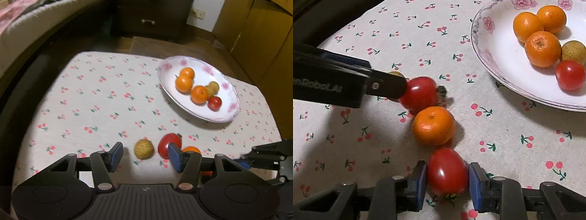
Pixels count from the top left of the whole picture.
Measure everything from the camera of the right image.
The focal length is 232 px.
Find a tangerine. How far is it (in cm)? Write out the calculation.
Location: (434, 125)
Edge pixels: (411, 123), (454, 128)
Apparent span = √((454 - 411)² + (128 - 123)²) = 43 px
Actual span ≈ 3.4 cm
Distance = focal length · actual span / apparent span = 232 · 3.4 / 43 = 18.3 cm
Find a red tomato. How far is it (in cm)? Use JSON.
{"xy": [447, 175], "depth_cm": 13.6}
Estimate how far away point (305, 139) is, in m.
0.22
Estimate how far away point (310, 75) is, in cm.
10.1
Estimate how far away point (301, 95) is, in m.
0.10
